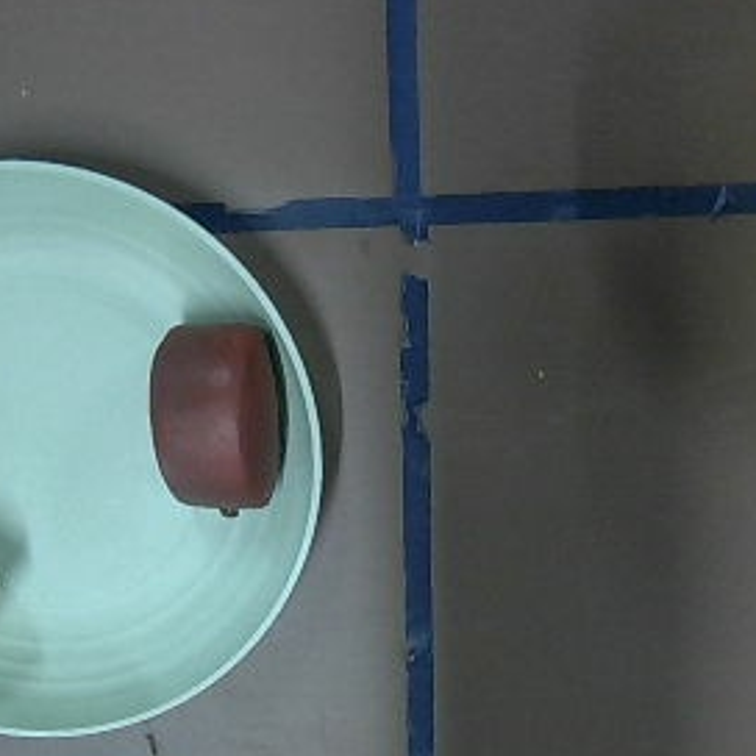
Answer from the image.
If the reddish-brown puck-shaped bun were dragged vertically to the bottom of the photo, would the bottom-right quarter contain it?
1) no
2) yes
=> 1
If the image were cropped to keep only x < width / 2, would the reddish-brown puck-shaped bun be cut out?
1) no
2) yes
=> 1
